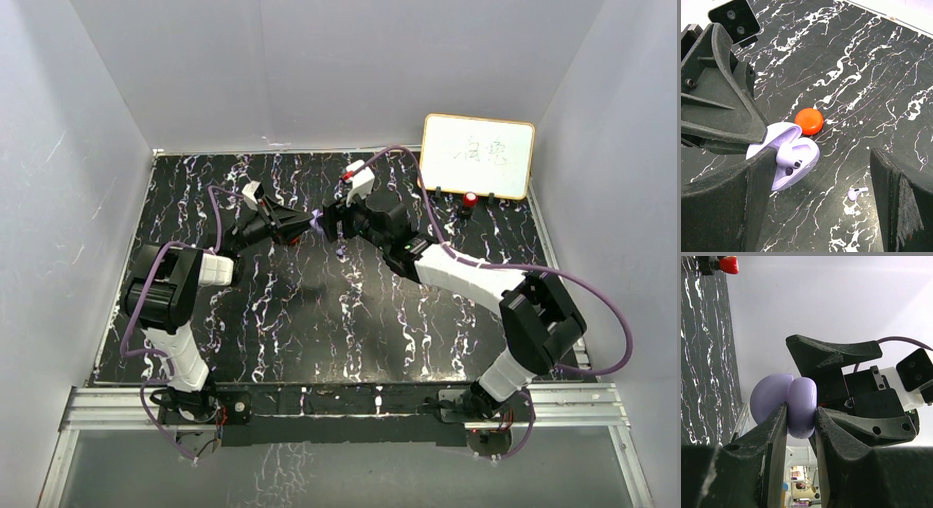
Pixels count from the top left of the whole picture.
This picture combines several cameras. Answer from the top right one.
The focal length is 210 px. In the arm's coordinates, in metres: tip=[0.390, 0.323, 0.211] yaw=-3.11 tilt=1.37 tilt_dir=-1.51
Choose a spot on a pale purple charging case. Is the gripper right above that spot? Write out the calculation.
Pale purple charging case: pixel (800, 157)
Where the gripper would land: (840, 196)
Error right in the image ≈ -0.018 m
Error up in the image ≈ -0.002 m
Image right, in the arm's axes = (cos(yaw), sin(yaw)) = (cos(-3.11), sin(-3.11)) = (-1.000, -0.032)
Image up, in the arm's axes = (-sin(yaw), cos(yaw)) = (0.032, -1.000)
Move = error right * image right + error up * image up = -0.018 * (-1.000, -0.032) + (-0.002) * (0.032, -1.000) = (0.018, 0.003) m
Target = tip + move = (0.390, 0.323) + (0.018, 0.003) = (0.408, 0.326) m
Distance to move = sqrt(0.018^2 + 0.003^2) = 0.018 m
Lined up (within 0.02 m)? 0.018 < 0.02, so yes
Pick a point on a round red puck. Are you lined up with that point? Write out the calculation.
Round red puck: pixel (809, 121)
Where the gripper would land: (840, 196)
Error right in the image ≈ -0.048 m
Error up in the image ≈ 0.121 m
Image right, in the arm's axes = (cos(yaw), sin(yaw)) = (cos(-3.11), sin(-3.11)) = (-1.000, -0.032)
Image up, in the arm's axes = (-sin(yaw), cos(yaw)) = (0.032, -1.000)
Move = error right * image right + error up * image up = -0.048 * (-1.000, -0.032) + 0.121 * (0.032, -1.000) = (0.052, -0.119) m
Target = tip + move = (0.390, 0.323) + (0.052, -0.119) = (0.442, 0.204) m
Distance to move = sqrt(0.052^2 + (-0.119)^2) = 0.130 m
Lined up (within 0.02 m)? 0.130 >= 0.02, so no
